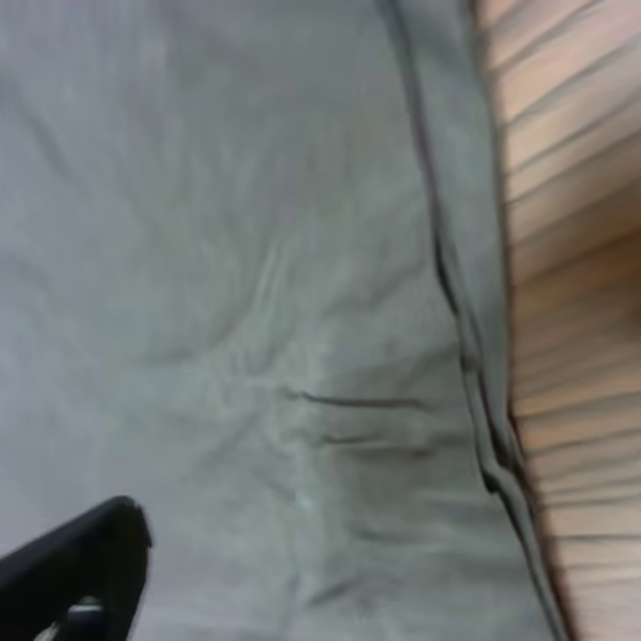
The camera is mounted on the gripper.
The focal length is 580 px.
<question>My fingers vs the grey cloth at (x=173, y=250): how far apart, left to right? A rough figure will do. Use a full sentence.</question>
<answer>The sideways correction needed to align the end effector with the grey cloth at (x=173, y=250) is 7 cm to the left.</answer>
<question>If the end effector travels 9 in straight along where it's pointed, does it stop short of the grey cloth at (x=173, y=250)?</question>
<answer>No</answer>
